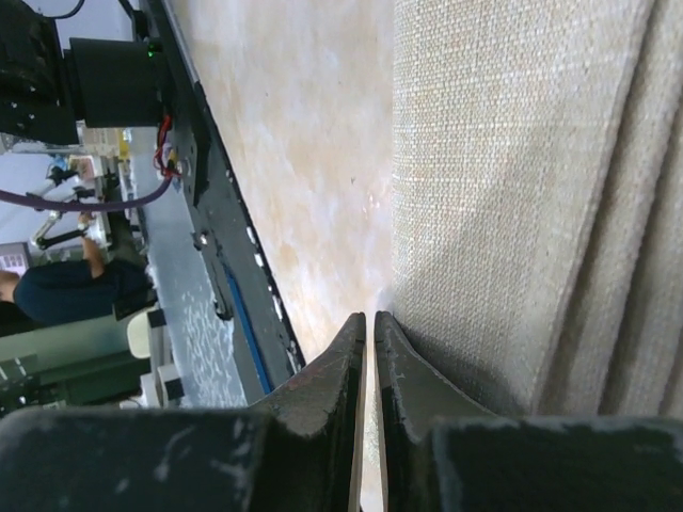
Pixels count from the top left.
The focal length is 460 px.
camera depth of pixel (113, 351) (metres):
4.97
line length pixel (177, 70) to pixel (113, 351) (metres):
5.26
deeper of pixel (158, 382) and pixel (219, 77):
pixel (158, 382)
